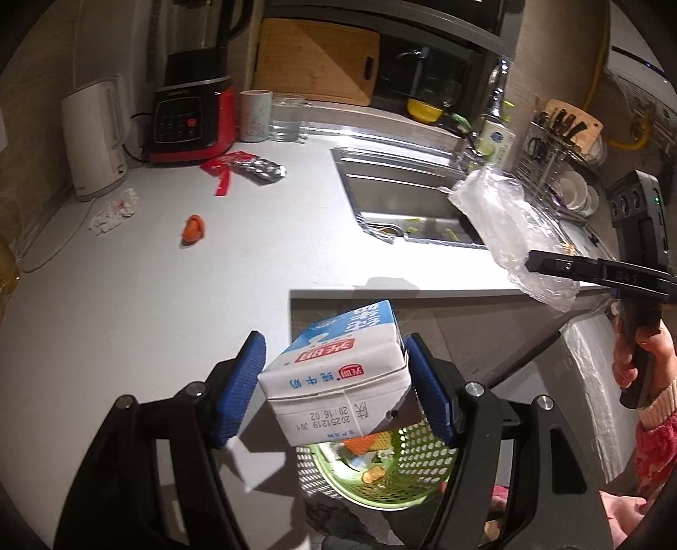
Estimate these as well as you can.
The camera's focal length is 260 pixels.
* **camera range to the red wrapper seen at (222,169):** 45.0 centimetres
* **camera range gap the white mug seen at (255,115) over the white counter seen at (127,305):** 31.1 centimetres
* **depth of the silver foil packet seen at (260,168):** 46.8 centimetres
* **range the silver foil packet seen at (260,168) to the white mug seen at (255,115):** 21.0 centimetres
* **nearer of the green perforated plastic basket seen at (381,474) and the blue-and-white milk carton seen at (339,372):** the blue-and-white milk carton
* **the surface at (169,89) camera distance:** 36.2 centimetres
